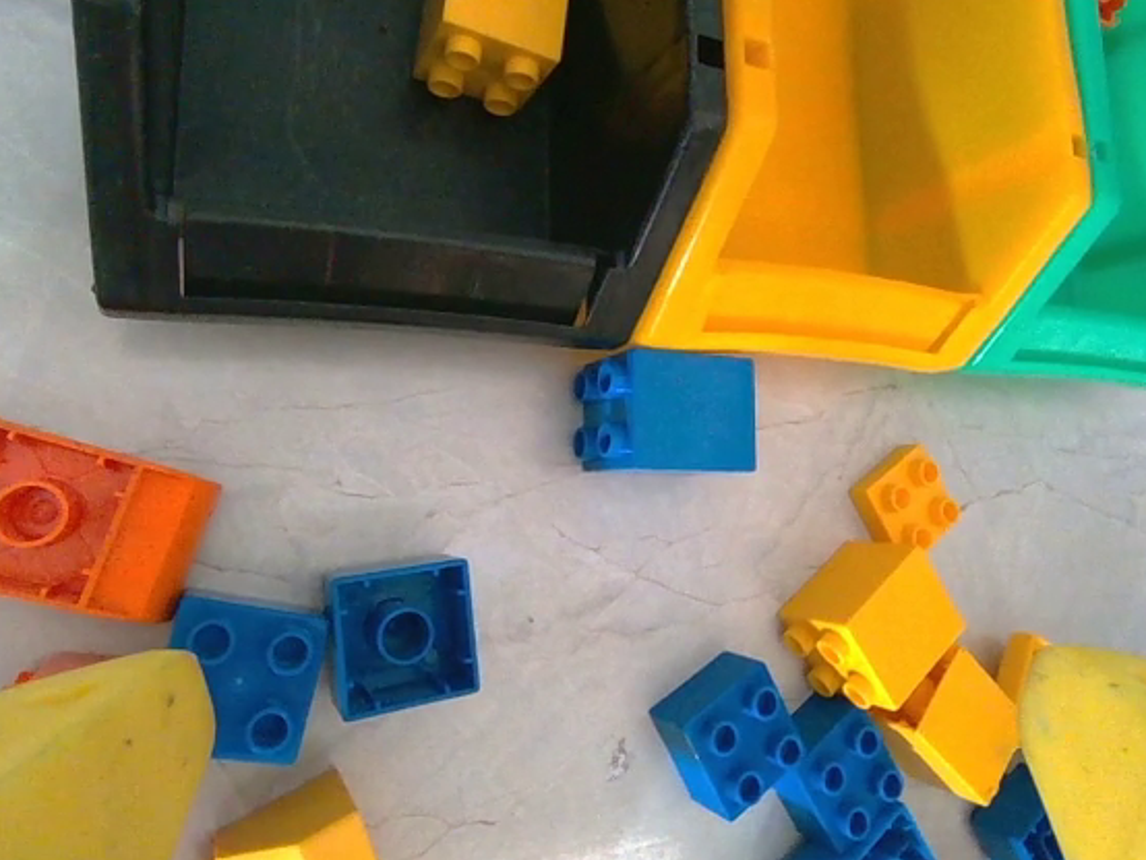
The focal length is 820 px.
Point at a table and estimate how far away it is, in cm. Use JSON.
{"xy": [474, 466], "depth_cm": 22.1}
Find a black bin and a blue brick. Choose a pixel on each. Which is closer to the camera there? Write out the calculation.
Black bin: pixel (133, 135), depth ≈ 14.0 cm
Blue brick: pixel (667, 410), depth ≈ 21.4 cm
Comparison: 14.0 < 21.4
Closer to the camera: black bin
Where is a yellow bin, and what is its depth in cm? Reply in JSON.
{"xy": [785, 280], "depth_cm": 21.6}
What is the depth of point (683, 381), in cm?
21.7
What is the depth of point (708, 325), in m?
0.214
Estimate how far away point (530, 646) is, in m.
0.221
